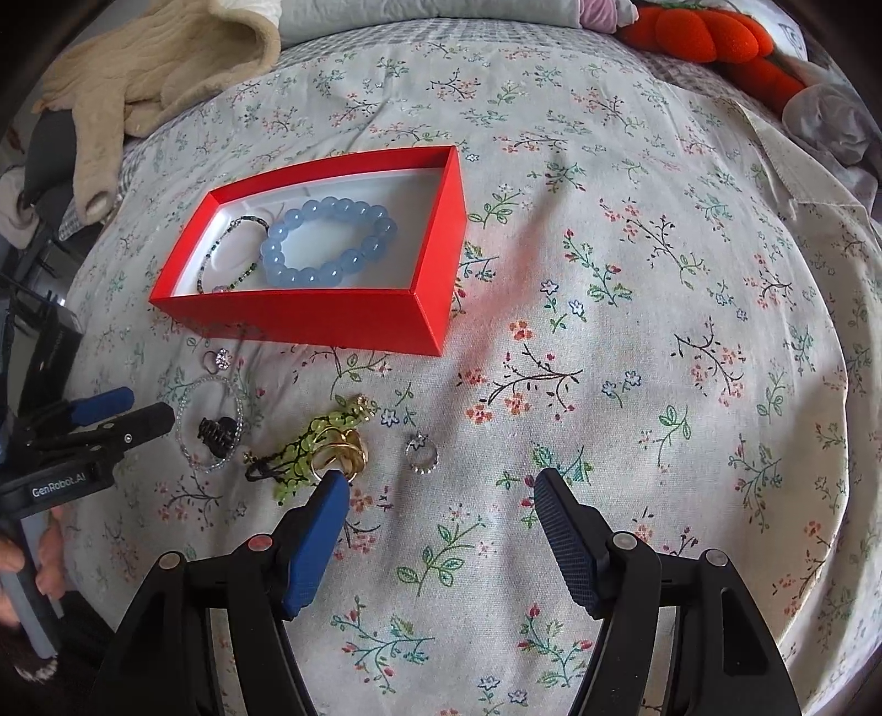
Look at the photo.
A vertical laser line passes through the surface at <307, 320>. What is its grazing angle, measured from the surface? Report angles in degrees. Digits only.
0

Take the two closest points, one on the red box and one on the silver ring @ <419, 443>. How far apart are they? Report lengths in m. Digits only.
0.036

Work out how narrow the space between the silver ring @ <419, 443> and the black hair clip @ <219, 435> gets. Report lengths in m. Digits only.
0.106

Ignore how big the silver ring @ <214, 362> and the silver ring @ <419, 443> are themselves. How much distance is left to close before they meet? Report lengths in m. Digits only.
0.131

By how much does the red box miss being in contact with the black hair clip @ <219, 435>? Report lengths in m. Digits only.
0.047

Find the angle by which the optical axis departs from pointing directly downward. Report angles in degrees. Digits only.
22

